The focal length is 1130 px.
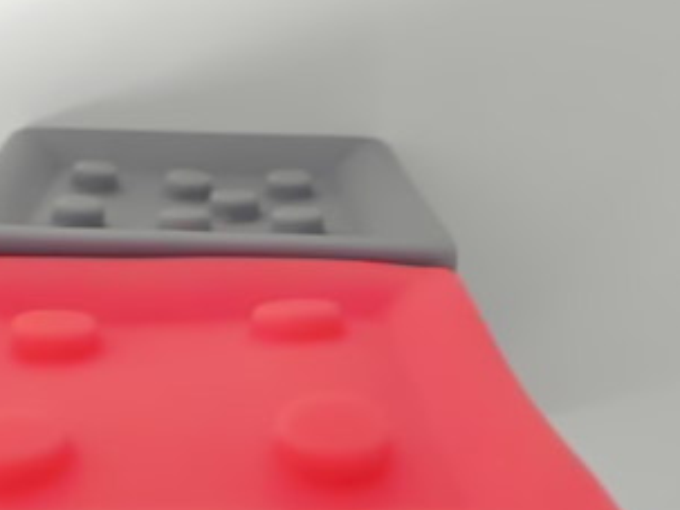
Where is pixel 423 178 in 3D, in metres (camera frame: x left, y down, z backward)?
(-0.012, -0.011, -0.171)

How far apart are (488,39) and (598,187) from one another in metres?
0.028

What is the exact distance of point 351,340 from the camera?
0.315 feet

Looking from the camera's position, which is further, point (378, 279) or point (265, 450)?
point (378, 279)

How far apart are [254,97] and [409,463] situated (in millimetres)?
96

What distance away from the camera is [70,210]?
0.124 metres

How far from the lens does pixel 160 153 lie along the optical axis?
15.6 centimetres

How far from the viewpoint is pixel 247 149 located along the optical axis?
0.526 ft

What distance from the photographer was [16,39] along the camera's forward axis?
158mm

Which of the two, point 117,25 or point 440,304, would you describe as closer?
point 440,304

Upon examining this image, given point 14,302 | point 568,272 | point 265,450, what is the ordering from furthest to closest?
point 568,272 → point 14,302 → point 265,450

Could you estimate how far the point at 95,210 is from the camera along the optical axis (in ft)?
0.409

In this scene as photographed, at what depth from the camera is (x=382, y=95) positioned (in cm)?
16.6

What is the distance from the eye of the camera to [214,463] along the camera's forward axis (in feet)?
0.246

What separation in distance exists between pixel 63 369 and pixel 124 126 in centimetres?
8.1

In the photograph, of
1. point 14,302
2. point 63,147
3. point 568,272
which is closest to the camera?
point 14,302

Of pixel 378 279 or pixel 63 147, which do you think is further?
pixel 63 147

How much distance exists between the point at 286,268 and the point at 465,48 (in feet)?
0.235

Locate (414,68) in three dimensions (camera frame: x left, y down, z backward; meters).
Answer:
(-0.010, -0.027, -0.166)

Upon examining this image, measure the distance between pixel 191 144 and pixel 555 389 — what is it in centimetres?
6.9

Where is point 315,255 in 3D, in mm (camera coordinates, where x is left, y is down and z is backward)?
(3, 0, -117)

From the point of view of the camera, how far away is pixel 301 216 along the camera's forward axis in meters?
0.128
